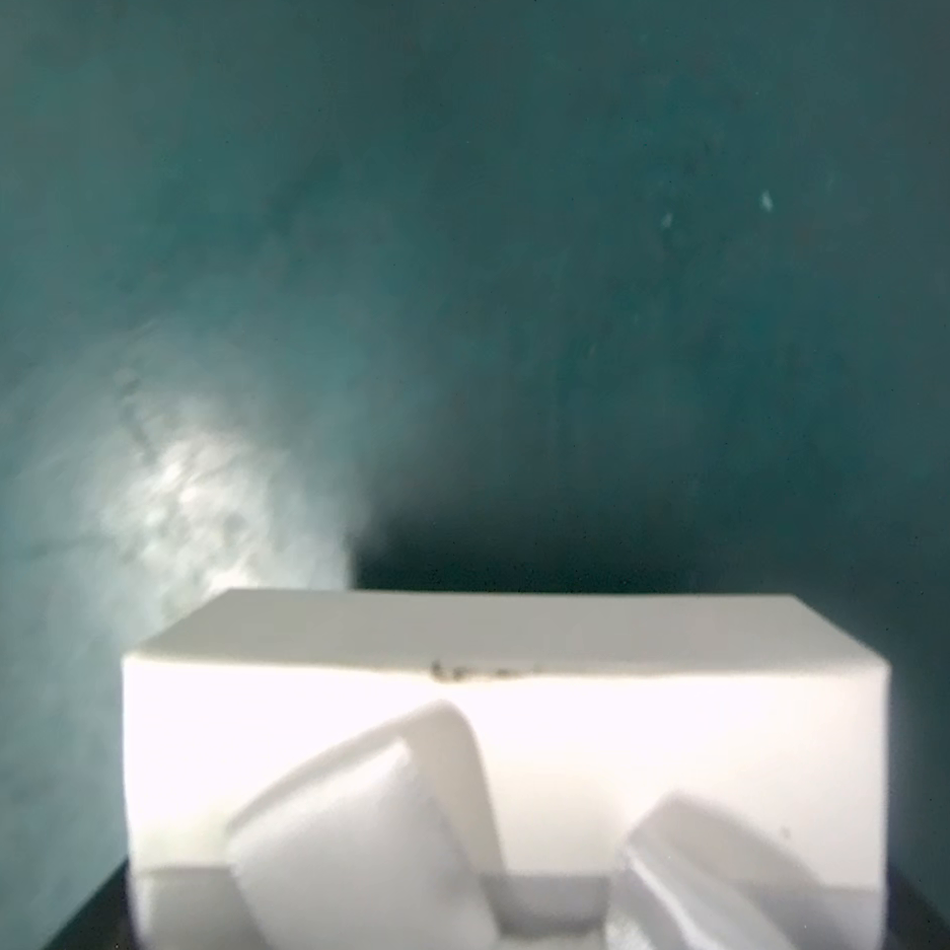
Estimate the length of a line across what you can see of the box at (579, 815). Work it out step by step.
True span ≈ 7.1 cm
Edge pixels: (127, 815), (885, 815)
Span in pixels = 885 - 127 = 758 px
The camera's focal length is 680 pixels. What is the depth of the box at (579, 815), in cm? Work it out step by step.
Depth = focal length · true span / span in pixels = 680 · 7.1 / 758 = 6.4 cm
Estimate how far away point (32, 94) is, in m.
0.117
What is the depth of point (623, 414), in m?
0.108
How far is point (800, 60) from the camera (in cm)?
10.4
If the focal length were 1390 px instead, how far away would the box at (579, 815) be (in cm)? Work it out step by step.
Depth = focal length · true span / span in pixels = 1390 · 7.1 / 758 = 13.0 cm
